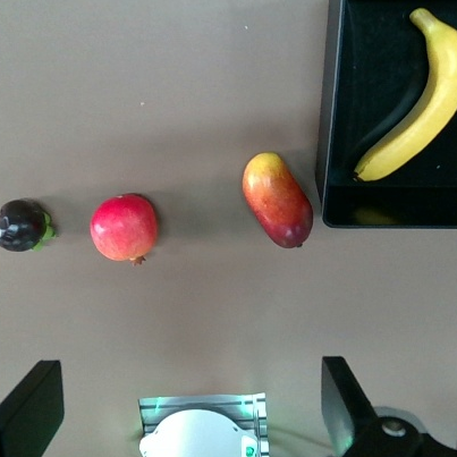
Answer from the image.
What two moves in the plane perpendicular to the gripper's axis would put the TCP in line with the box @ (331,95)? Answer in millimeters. right by 112 millimeters; up by 140 millimeters
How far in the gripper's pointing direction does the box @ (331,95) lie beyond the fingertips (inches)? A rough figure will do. 10 inches
